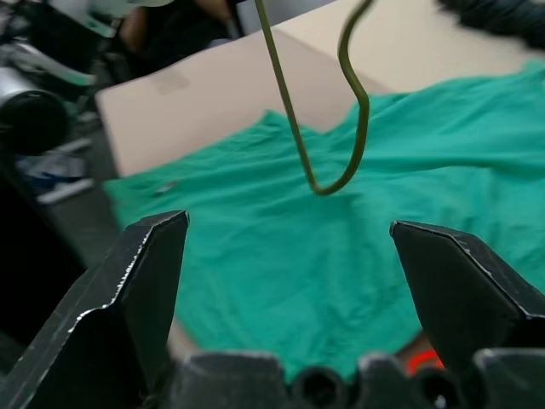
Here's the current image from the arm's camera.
What's the distance from my viewpoint to the surface at (226, 158) (cm)?
It's roughly 42.8 cm from the lens.
Give me the depth of the surface at (474, 302). Measure in cm.
It's roughly 6.7 cm from the lens.
I want to know how far the surface at (335, 244) is from the camera. Measure in cm.
Close to 29.8 cm.
From where this photo was taken, how far away is the surface at (155, 192) (cm)?
Its depth is about 41.1 cm.
Work out how far the surface at (169, 278) is from the surface at (335, 244). Measure in cm.
The distance is about 23.3 cm.
Distance of the surface at (474, 302) relative to the surface at (155, 192) (cm)?
About 38.9 cm, straight-line.
Give me the range from the camera to the surface at (28, 51). Measure in cm.
28.6 cm or so.
